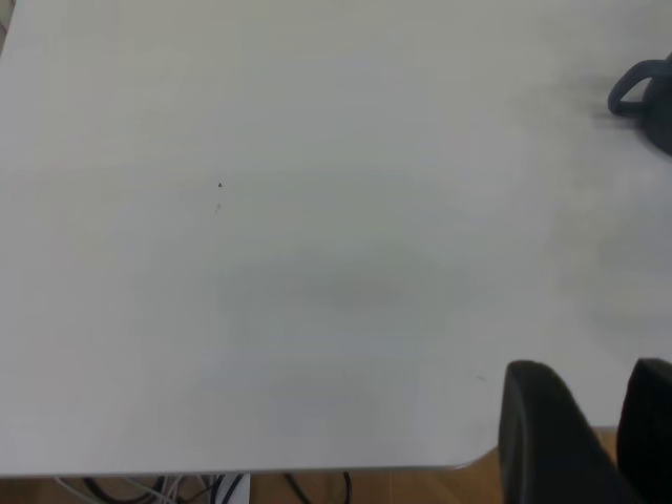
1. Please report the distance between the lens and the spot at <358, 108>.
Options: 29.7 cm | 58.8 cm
58.8 cm
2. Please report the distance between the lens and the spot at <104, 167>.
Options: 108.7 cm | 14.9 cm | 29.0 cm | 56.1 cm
56.1 cm
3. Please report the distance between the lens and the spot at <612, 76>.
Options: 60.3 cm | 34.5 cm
60.3 cm
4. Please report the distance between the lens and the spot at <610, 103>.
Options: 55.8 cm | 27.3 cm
55.8 cm
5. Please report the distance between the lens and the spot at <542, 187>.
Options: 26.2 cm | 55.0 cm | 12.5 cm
55.0 cm
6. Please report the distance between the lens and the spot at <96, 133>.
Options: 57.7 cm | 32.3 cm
57.7 cm
